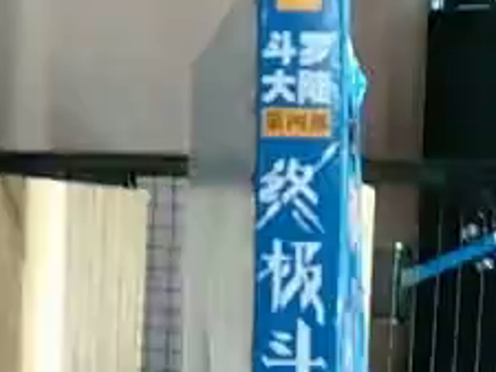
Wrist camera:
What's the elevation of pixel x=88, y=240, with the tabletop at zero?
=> 1.6 centimeters
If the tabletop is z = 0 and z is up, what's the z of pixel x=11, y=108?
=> 0.0 centimeters
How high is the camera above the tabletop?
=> 25.9 centimeters
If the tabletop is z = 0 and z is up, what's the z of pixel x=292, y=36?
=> 21.5 centimeters
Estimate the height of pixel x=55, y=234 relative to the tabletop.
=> 1.6 centimeters
